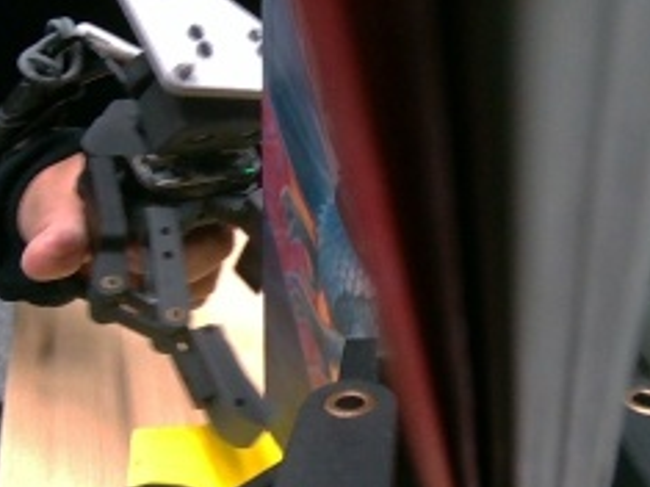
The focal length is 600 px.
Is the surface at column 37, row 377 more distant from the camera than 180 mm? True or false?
True.
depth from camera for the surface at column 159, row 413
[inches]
I'd estimate 12.9 in.
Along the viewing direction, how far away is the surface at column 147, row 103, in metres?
0.222 m or so.
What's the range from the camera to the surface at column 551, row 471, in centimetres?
Depth: 5.9 cm.
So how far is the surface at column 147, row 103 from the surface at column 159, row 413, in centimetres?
Roughly 17.5 cm in a straight line.
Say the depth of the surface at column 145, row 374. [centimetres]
Somewhere near 35.1 cm.
